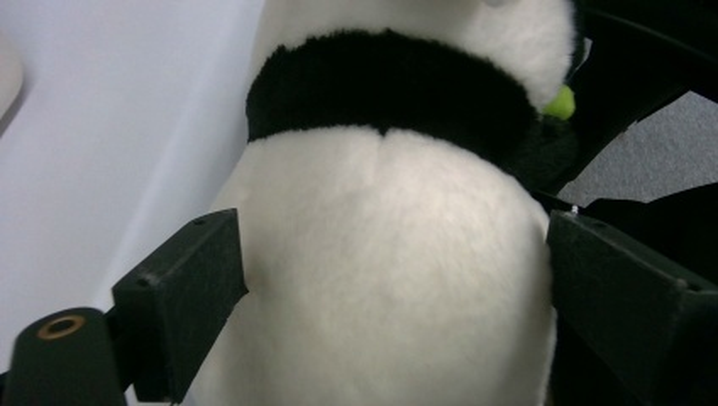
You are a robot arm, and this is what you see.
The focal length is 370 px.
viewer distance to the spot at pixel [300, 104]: 13.5 centimeters
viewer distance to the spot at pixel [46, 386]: 4.8 centimeters
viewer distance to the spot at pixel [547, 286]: 9.8 centimeters
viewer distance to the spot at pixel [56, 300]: 17.6 centimeters
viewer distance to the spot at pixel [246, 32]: 26.6 centimeters
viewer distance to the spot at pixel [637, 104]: 36.5 centimeters
